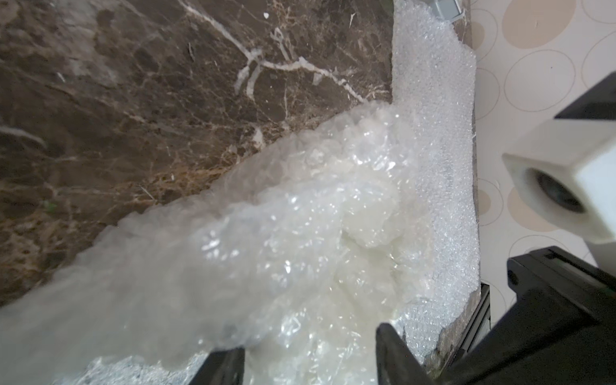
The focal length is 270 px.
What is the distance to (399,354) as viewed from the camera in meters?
0.080

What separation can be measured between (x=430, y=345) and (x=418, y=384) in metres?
0.359

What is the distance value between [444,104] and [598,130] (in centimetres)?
35.7

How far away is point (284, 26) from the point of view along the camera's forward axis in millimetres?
186

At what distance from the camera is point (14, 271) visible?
0.098m

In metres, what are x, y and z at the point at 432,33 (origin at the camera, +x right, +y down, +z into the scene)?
(0.158, -0.189, 0.338)

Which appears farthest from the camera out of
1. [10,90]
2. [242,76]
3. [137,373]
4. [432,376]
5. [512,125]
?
[512,125]

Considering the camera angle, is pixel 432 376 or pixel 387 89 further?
pixel 432 376

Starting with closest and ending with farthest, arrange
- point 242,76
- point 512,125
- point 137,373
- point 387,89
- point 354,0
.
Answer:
point 137,373 < point 242,76 < point 354,0 < point 387,89 < point 512,125

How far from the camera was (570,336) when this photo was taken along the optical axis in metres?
0.104

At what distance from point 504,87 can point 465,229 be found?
0.303m

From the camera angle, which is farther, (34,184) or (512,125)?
(512,125)

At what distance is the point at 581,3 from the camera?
45.6 centimetres

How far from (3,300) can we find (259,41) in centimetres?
16.7

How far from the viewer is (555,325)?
0.110 meters

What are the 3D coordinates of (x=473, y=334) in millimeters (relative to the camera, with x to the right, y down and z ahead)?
(324, 260, 534)

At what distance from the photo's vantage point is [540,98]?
0.515 m

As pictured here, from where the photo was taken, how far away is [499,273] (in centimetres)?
61.5

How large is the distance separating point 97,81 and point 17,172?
0.044 meters

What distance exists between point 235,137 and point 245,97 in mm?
25

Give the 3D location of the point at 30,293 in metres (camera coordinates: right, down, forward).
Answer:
(-0.104, 0.035, 0.102)

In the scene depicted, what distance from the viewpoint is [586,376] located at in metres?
0.093

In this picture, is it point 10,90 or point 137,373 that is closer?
point 10,90
